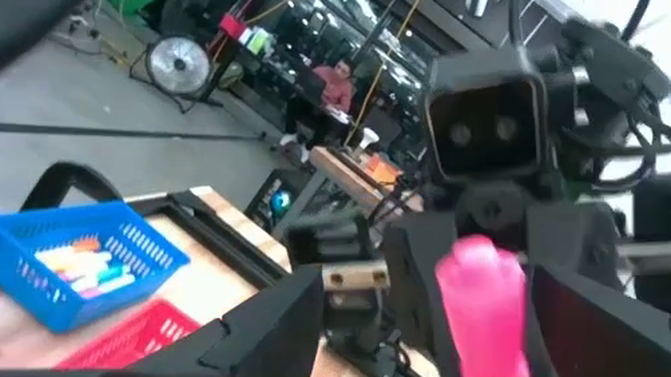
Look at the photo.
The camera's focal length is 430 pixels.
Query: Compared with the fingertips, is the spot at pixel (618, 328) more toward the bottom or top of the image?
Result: Bottom
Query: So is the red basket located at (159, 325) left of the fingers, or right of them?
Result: Left
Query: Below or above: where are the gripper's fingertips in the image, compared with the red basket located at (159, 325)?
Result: Above
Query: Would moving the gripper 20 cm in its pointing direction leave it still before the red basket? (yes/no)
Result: Yes
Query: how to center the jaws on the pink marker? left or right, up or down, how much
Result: 0.9 cm to the right, 1.1 cm up
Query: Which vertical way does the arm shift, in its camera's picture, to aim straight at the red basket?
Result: Down
